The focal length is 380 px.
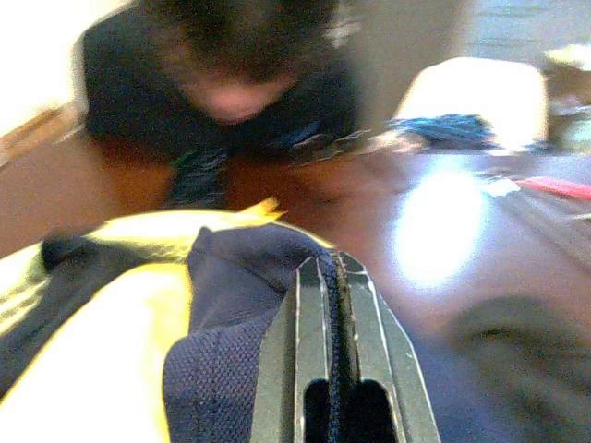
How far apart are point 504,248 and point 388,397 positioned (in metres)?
0.425

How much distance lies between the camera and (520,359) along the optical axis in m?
0.267

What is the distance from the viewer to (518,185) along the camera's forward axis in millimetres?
551

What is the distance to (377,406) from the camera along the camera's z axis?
6.5 centimetres

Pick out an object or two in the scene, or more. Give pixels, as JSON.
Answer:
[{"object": "navy garment", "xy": [232, 278]}]

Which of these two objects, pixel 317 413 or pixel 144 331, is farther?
pixel 144 331

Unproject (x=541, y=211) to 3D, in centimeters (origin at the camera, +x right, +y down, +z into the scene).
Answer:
(32.8, -1.2, 50.1)

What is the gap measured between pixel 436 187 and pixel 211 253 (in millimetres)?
424

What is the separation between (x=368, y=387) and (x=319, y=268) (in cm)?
3.5

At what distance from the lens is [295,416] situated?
0.199ft

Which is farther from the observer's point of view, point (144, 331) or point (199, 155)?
point (199, 155)

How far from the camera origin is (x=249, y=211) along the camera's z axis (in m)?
0.461

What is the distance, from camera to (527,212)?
49.5cm

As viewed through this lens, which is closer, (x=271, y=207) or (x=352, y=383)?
(x=352, y=383)

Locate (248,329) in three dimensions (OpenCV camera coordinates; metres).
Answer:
(-0.014, 0.031, 0.107)

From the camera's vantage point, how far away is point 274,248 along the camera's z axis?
0.140 m

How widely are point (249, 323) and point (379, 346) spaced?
4.8 centimetres

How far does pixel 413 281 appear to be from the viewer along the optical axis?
1.223ft
